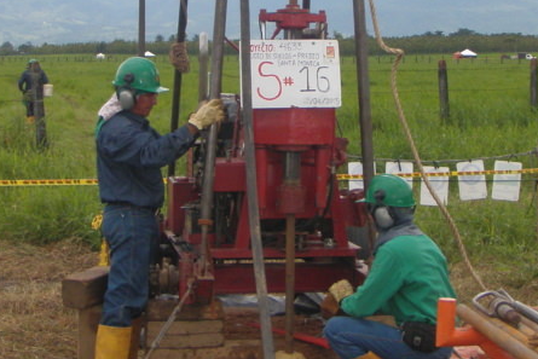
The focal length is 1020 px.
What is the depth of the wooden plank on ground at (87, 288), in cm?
539.5
